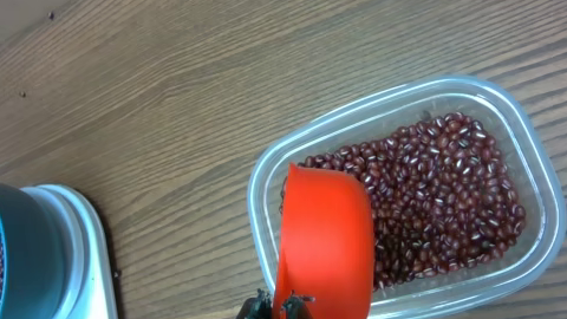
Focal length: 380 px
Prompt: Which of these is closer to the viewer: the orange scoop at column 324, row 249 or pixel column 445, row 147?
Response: the orange scoop at column 324, row 249

